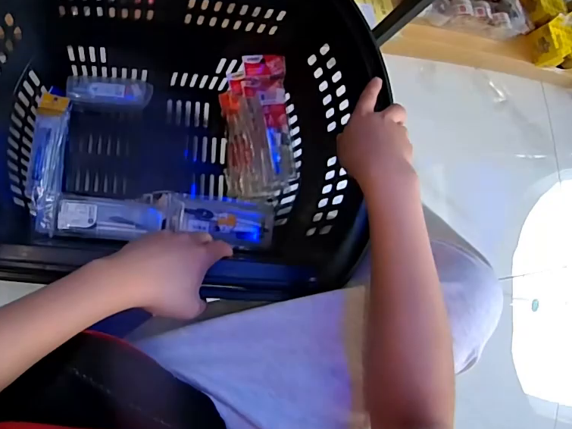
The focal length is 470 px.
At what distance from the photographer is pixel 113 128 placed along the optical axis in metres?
0.720

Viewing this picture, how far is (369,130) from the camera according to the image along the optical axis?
414mm

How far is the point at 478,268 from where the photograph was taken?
42.6 cm

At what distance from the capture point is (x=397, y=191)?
0.368 meters

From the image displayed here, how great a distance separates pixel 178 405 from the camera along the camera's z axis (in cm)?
34.1

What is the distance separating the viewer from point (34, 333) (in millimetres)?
291

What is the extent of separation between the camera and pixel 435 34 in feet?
2.956

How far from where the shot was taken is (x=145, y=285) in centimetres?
35.5

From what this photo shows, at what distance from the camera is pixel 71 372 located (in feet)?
1.007

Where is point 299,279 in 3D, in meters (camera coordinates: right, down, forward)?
(0.014, 0.062, 0.452)
